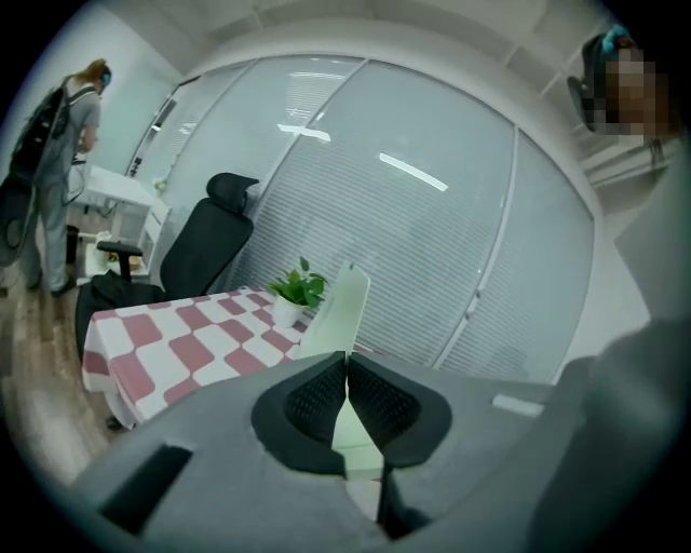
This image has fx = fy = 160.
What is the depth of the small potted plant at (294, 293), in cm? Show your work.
True size: about 18.8 cm
Edge pixels: (273, 312), (318, 274)
Size in the image = sqrt((318 - 273)^2 + (312 - 274)^2) = 59 px
Distance = focal length * true size / size in the image = 160 * 18.8 / 59 = 51.0 cm
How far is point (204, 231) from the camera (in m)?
0.588
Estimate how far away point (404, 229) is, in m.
0.654
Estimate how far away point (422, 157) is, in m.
0.627
